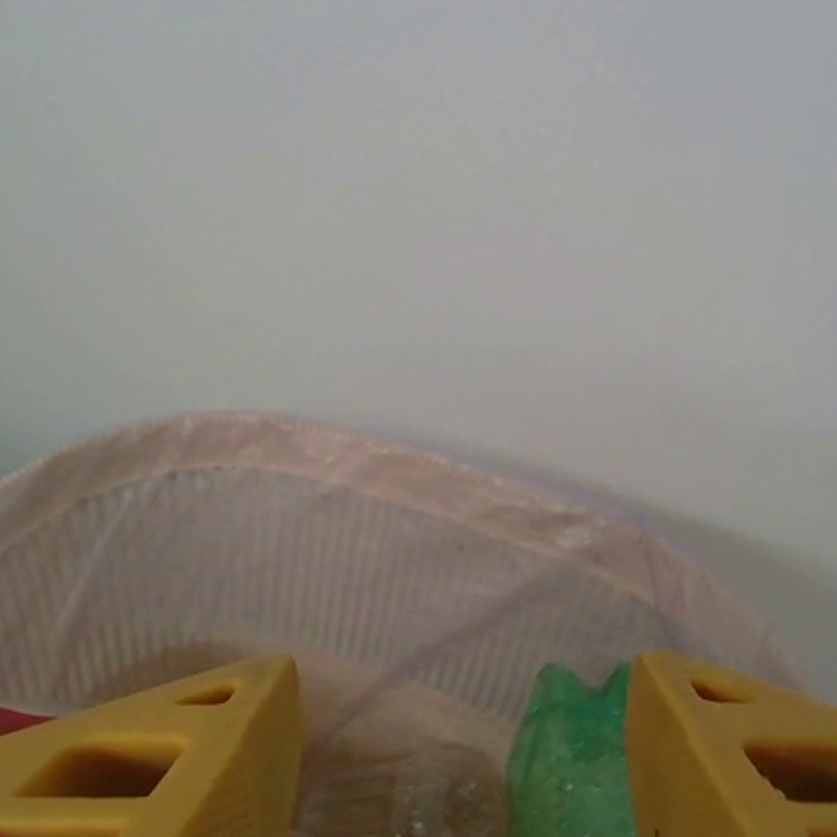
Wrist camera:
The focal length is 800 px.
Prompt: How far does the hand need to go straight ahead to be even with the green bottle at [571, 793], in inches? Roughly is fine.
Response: 3

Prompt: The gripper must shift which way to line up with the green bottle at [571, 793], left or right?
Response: right

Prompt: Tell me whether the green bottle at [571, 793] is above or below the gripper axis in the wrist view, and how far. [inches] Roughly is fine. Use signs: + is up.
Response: -5

